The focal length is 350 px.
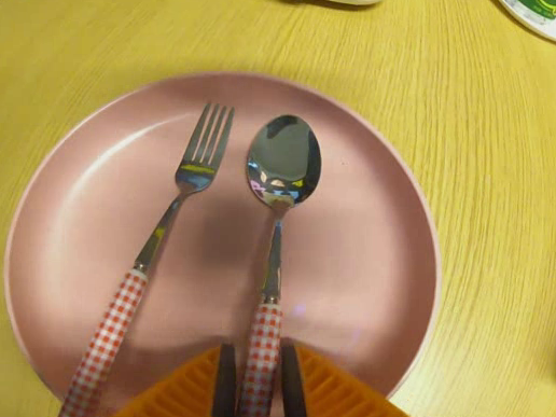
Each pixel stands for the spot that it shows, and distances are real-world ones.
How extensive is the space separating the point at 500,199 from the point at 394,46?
14.7cm

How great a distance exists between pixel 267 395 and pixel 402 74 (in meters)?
0.232

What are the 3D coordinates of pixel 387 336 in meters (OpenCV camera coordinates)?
(0.051, 0.067, 0.147)

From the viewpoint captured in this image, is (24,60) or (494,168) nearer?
(494,168)

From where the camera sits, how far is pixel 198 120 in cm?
19.0

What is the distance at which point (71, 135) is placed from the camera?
6.44 inches

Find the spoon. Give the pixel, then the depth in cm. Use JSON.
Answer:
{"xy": [270, 244], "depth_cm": 16.8}

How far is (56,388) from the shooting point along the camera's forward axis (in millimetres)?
120

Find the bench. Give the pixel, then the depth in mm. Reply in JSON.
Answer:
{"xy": [513, 168], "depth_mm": 193}

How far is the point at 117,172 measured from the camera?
0.180 m

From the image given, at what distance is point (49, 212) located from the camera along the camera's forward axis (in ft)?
0.534

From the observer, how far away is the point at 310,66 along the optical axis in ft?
0.720

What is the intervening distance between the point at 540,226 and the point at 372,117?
135mm

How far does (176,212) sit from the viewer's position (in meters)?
0.175

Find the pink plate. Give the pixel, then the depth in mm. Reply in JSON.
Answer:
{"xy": [385, 265], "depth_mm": 163}

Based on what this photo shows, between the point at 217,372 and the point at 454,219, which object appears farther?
the point at 454,219

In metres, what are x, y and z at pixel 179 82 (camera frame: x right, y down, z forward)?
(-0.053, -0.079, 0.177)

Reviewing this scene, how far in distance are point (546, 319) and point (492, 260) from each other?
6.1 cm

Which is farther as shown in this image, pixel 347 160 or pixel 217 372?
pixel 347 160

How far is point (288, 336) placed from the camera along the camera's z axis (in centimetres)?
15.5

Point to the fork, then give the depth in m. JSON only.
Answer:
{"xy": [152, 244], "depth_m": 0.159}
